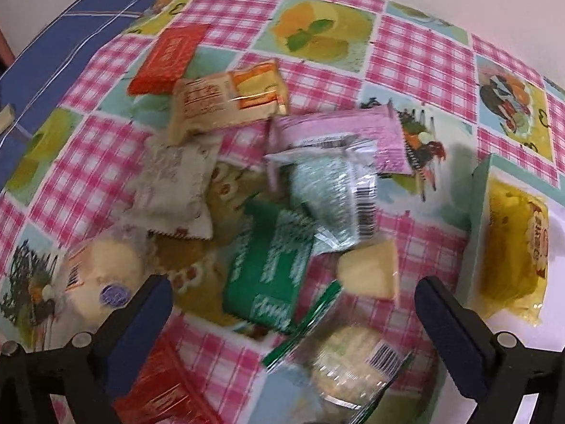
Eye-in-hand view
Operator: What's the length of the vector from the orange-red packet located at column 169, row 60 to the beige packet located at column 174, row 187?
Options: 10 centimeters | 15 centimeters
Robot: 15 centimeters
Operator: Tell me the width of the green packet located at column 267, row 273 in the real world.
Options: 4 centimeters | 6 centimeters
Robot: 4 centimeters
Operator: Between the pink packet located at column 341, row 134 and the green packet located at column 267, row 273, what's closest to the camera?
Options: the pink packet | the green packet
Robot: the green packet
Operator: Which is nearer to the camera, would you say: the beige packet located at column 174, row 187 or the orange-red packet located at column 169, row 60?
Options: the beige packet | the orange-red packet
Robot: the beige packet
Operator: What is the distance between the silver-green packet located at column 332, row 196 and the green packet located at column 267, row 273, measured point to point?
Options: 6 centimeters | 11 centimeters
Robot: 6 centimeters
